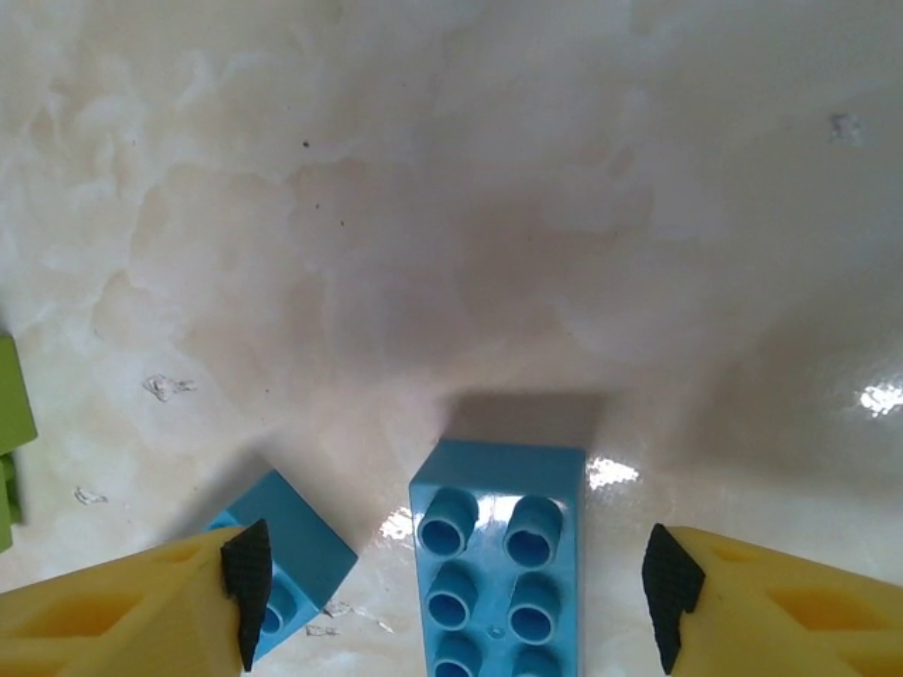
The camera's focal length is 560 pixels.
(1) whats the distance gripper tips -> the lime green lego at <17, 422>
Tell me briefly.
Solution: 140 millimetres in a straight line.
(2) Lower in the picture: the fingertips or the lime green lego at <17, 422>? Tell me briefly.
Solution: In the picture, the fingertips appear lower than the lime green lego at <17, 422>.
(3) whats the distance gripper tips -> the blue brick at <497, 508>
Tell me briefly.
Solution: 12 millimetres in a straight line.
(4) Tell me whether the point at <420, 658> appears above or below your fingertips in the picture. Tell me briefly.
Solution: The point at <420, 658> appears below the fingertips in the picture.
